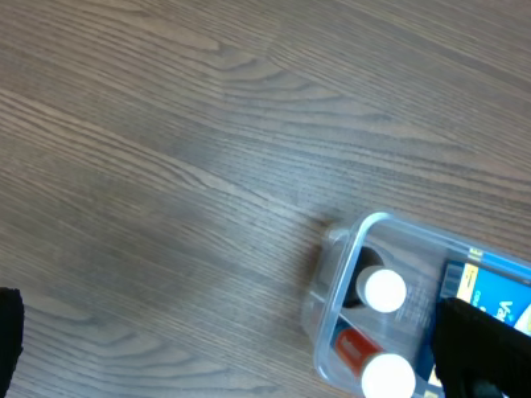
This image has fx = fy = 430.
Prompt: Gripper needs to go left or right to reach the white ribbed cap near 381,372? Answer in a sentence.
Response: The answer is right.

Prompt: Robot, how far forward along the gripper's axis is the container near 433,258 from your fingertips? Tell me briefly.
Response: About 0.265 meters, forward only.

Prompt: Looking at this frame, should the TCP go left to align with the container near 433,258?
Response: nope

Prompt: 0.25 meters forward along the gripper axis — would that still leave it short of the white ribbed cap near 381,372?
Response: nope

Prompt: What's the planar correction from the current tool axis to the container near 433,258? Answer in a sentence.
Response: Go 0.204 meters right and 0.199 meters down.

